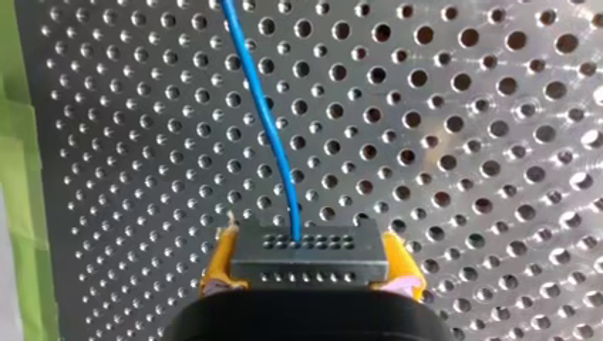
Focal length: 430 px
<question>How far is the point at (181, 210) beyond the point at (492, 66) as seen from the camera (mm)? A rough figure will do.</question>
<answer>~86 mm.</answer>
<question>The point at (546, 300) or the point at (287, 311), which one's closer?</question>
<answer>The point at (287, 311).</answer>
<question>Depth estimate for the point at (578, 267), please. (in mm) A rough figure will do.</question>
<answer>~215 mm.</answer>
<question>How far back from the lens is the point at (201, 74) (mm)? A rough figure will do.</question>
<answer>~247 mm.</answer>
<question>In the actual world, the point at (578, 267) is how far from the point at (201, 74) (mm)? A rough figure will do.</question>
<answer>~225 mm.</answer>
